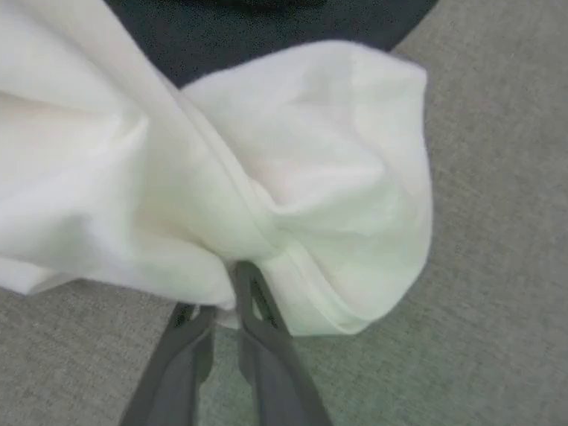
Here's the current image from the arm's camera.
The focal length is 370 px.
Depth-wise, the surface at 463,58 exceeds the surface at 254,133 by 43 mm.
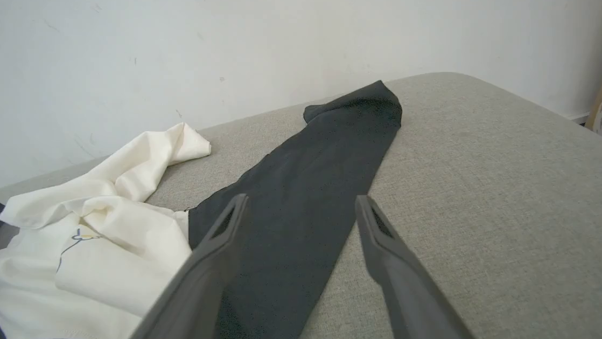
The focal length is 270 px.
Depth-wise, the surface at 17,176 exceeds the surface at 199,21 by 172 mm.
